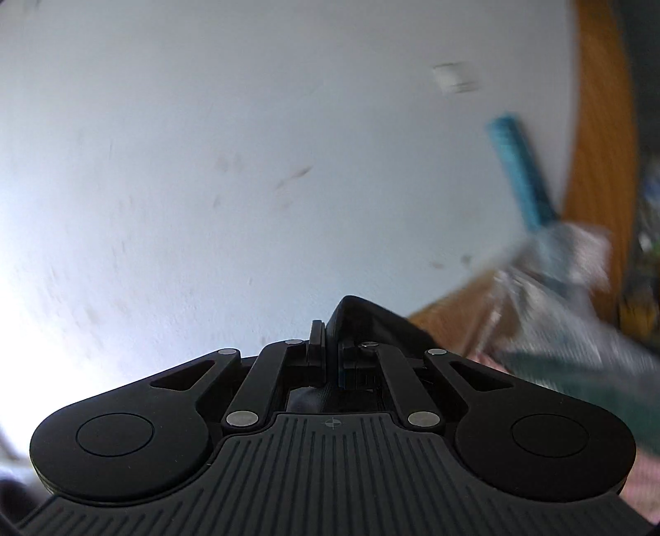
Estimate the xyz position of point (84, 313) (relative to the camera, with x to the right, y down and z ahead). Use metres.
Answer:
(-0.474, 0.085, 0.429)

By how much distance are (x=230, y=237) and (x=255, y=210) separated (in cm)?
5.9

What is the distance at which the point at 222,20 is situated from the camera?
1.264 ft

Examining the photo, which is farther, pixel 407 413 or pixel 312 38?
pixel 312 38

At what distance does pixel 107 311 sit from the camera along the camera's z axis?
438 millimetres

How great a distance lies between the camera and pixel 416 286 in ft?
1.709

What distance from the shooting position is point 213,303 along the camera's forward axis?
472 millimetres

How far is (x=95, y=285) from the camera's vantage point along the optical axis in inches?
16.80

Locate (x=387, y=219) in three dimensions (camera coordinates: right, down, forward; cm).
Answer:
(7.8, -7.9, 49.5)

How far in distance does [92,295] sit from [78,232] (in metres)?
0.116

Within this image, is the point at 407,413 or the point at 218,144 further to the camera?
the point at 218,144

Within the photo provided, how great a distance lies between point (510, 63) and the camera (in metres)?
0.475

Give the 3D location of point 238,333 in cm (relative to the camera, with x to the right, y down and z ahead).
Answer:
(-16.6, 10.9, 48.7)

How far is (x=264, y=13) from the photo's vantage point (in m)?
0.396

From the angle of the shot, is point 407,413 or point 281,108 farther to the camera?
point 281,108

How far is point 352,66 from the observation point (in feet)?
1.441

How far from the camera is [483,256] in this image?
53.0 cm

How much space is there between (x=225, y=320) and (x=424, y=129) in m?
0.461

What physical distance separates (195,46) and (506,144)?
58.9 cm

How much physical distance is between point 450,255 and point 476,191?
12.7cm

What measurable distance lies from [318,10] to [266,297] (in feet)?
1.707
